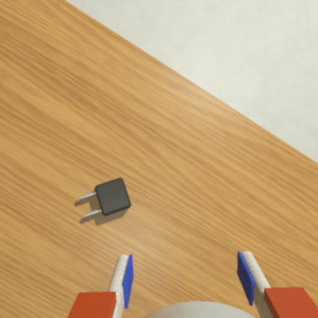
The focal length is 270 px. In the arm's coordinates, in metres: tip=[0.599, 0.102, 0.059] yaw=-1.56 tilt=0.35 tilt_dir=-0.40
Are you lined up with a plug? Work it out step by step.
Plug: pixel (109, 197)
Spot straight below the gripper: (161, 231)
Gap right in the image ≈ -0.054 m
Gap up in the image ≈ 0.041 m
Image right, in the arm's axes = (cos(yaw), sin(yaw)) = (cos(-1.56), sin(-1.56)) = (0.011, -1.000)
Image up, in the arm's axes = (-sin(yaw), cos(yaw)) = (1.000, 0.011)
Move = gap right · image right + gap up · image up = -0.054 · (0.011, -1.000) + 0.041 · (1.000, 0.011) = (0.040, 0.054) m
New position = tip + move = (0.599, 0.102) + (0.040, 0.054) = (0.639, 0.156) m
Distance to move = √(0.040² + 0.054²) = 0.067 m
Lined up (within 0.02 m)? 0.067 ≥ 0.02, so no
